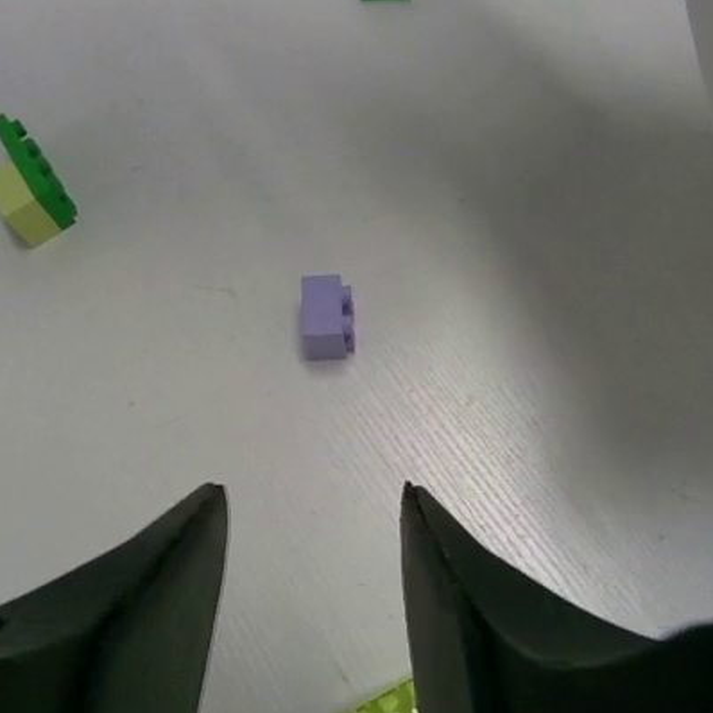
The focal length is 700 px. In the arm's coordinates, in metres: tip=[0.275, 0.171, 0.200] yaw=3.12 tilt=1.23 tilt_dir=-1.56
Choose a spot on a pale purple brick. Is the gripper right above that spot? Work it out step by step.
Pale purple brick: pixel (328, 305)
Going straight down, the gripper lands at: (358, 593)
Gap right in the image ≈ -0.013 m
Gap up in the image ≈ 0.130 m
Image right, in the arm's axes = (cos(yaw), sin(yaw)) = (cos(3.12), sin(3.12)) = (-1.000, 0.022)
Image up, in the arm's axes = (-sin(yaw), cos(yaw)) = (-0.022, -1.000)
Move = gap right × image right + gap up × image up = -0.013 × (-1.000, 0.022) + 0.130 × (-0.022, -1.000) = (0.010, -0.130) m
New position = tip + move = (0.275, 0.171) + (0.010, -0.130) = (0.285, 0.041) m
Length of the move = √(0.010² + (-0.130)²) = 0.130 m
Lined up (within 0.02 m)? 0.130 ≥ 0.02, so no
